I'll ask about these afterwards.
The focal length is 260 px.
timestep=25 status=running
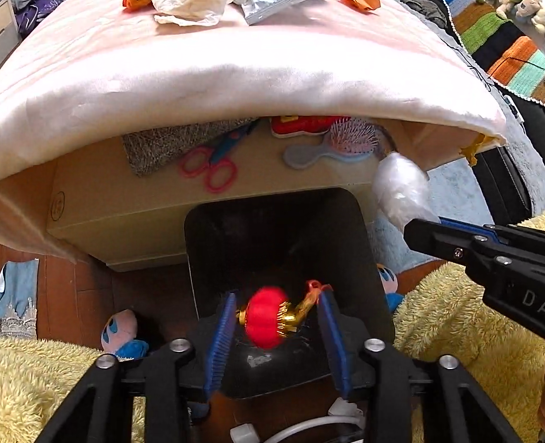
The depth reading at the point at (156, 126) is 0.12 m.
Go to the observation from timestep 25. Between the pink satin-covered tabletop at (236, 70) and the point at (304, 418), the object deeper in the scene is the point at (304, 418).
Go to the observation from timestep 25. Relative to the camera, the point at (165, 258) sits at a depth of 0.41 m.
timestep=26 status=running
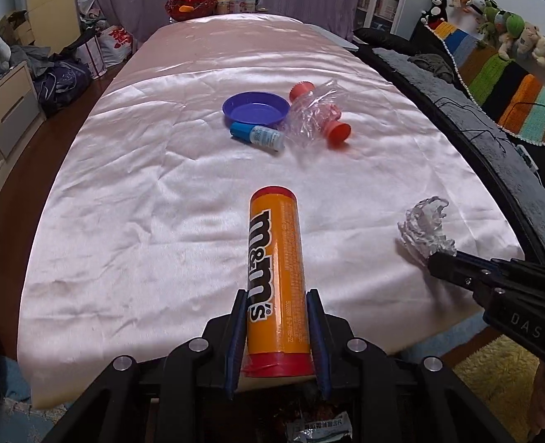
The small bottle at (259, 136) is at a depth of 0.24 m.
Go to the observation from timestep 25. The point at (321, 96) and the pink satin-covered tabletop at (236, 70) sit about 0.05 m from each other.
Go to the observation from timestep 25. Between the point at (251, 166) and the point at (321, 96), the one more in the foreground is the point at (321, 96).
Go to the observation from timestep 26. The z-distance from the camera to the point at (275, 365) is 0.09 m.
